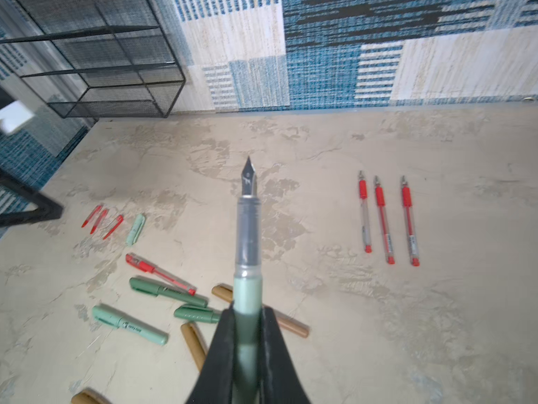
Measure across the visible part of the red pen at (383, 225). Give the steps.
Physical span ≈ 13.8 cm
Opposite edges: (376, 176), (390, 264)
Span in pixels = sqrt((390 - 376)^2 + (264 - 176)^2) = 89 px
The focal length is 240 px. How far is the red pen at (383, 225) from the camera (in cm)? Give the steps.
Depth = focal length * physical span / span in pixels = 240 * 13.8 / 89 = 37.2 cm
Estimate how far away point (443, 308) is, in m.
0.277
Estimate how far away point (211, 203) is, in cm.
44.2
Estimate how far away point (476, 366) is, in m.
0.244
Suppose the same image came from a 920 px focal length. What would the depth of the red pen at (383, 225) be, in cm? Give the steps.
Depth = focal length * physical span / span in pixels = 920 * 13.8 / 89 = 142.7 cm
